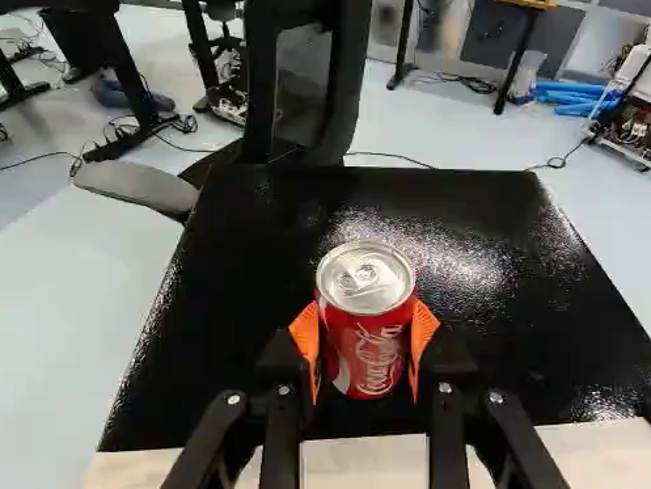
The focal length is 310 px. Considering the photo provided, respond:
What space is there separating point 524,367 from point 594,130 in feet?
8.770

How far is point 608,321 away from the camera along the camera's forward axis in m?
0.273

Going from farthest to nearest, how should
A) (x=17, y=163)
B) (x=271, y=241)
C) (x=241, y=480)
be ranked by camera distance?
1. (x=17, y=163)
2. (x=271, y=241)
3. (x=241, y=480)

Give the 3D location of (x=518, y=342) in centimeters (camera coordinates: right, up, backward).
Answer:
(17.7, -9.1, -26.5)

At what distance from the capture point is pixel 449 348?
141mm

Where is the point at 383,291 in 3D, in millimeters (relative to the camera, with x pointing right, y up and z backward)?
(32, -26, -167)

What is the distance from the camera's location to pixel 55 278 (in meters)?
1.302

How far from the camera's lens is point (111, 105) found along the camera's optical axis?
228.2 cm

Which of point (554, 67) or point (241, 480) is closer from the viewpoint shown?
point (241, 480)

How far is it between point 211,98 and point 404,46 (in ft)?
5.174

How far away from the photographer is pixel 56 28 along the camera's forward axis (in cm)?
248.8

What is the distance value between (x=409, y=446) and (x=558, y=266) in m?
0.256

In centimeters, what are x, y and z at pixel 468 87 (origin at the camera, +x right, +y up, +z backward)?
(126.6, 139.0, -271.4)

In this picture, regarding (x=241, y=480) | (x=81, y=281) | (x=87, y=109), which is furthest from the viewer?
(x=87, y=109)

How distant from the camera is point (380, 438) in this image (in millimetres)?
227

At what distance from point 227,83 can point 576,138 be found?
2.497 metres

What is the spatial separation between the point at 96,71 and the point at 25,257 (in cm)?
203.8

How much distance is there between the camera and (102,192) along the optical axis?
0.686 m

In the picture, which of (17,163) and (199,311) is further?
(17,163)

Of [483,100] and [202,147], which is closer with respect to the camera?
[202,147]

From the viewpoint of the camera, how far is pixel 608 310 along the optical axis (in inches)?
11.08

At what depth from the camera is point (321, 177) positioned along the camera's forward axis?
17.01 inches

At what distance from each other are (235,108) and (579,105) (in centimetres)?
258.1
